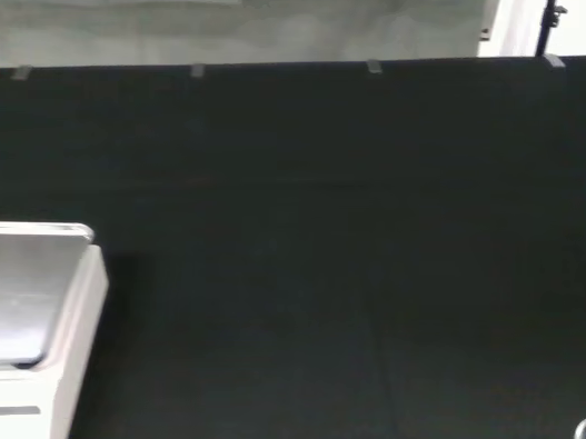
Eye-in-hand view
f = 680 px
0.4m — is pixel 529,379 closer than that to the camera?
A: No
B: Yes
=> A
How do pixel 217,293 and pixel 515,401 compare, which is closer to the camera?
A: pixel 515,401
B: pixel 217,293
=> A
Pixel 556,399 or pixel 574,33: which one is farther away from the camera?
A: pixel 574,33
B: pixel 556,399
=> A
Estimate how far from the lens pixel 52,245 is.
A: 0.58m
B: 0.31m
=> A
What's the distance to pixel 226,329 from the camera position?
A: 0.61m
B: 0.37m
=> A
